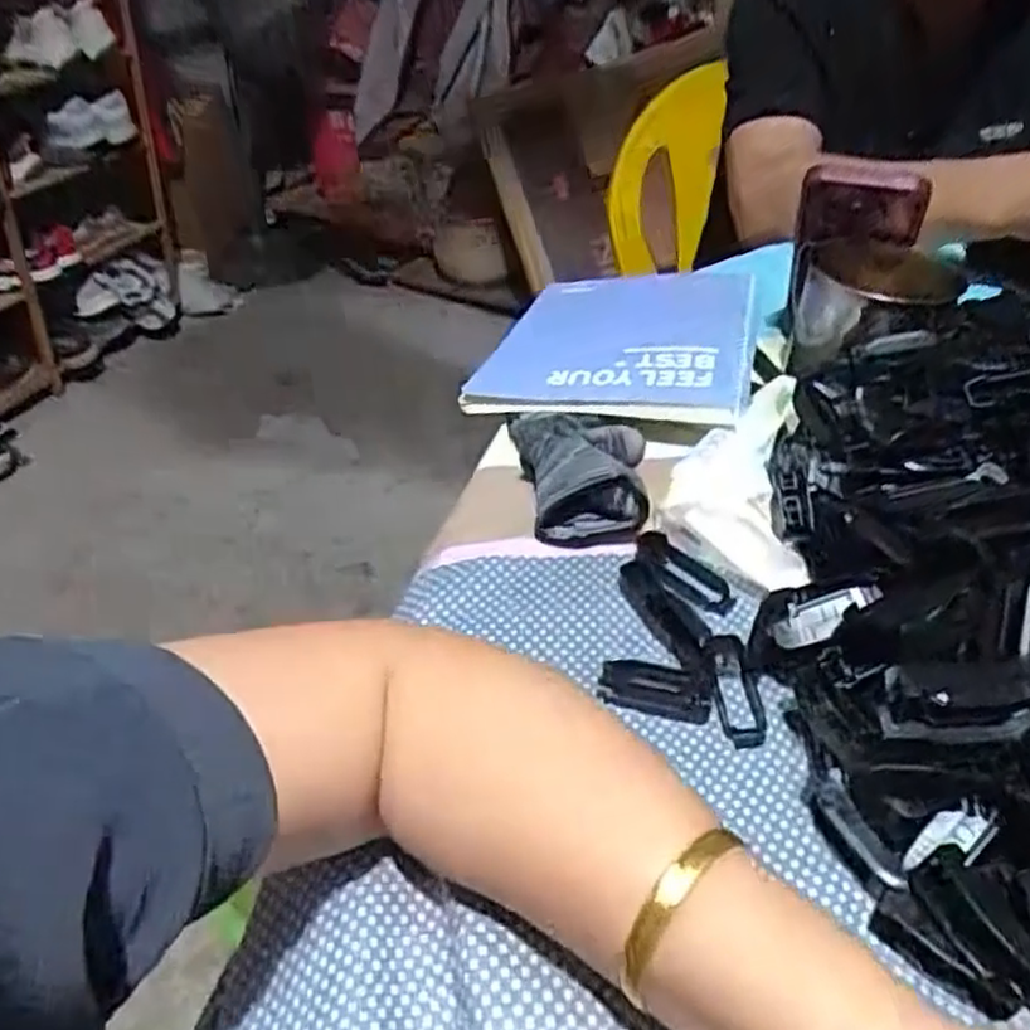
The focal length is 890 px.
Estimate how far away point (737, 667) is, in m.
0.378
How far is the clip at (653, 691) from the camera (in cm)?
38.6
